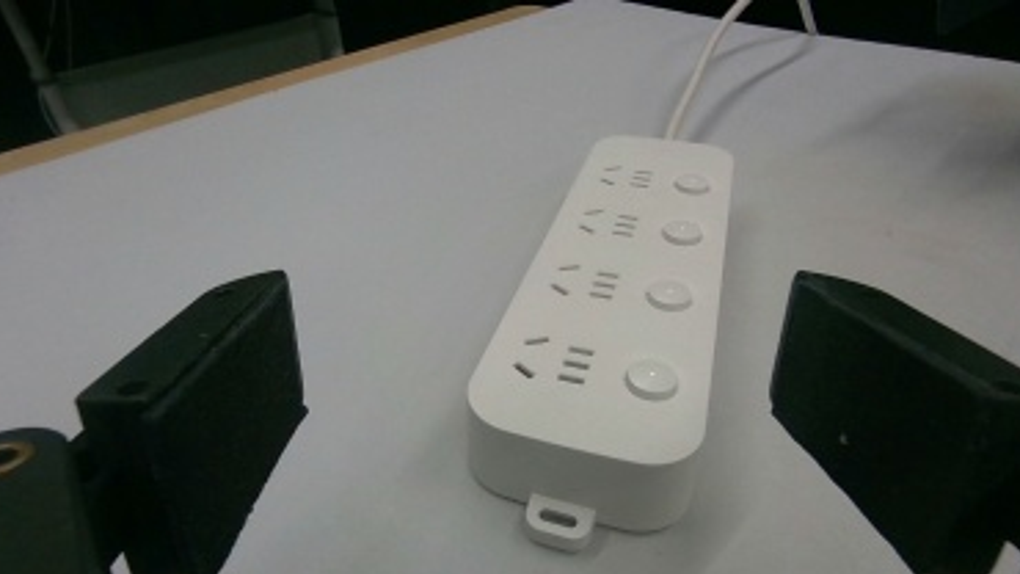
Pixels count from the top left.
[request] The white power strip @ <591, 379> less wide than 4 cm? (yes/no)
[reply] No.
